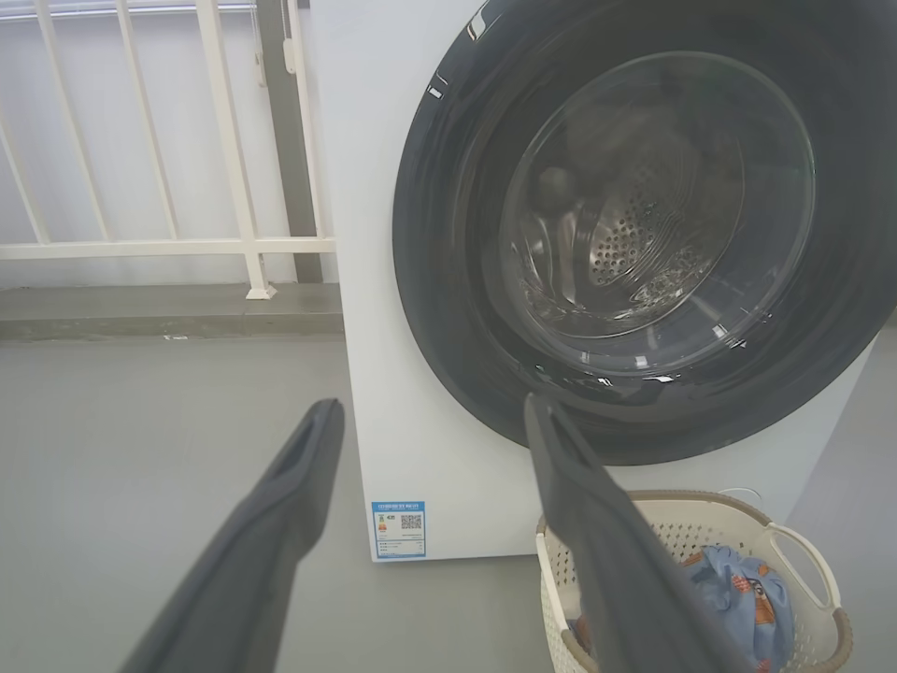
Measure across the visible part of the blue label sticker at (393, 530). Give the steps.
Physical size ≈ 6.3 cm
Opposite edges: (373, 531), (424, 529)
Size in the image = √((424 − 373)² + (531 − 529)²) = 51 px
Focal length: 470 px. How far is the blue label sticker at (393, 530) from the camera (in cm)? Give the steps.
Depth = focal length × physical size / size in the image = 470 × 6.3 / 51 = 58.1 cm
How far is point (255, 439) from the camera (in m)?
0.852
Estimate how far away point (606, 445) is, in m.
0.483
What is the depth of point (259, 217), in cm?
116.7
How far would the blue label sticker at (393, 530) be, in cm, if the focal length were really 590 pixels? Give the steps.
Depth = focal length × physical size / size in the image = 590 × 6.3 / 51 = 72.9 cm
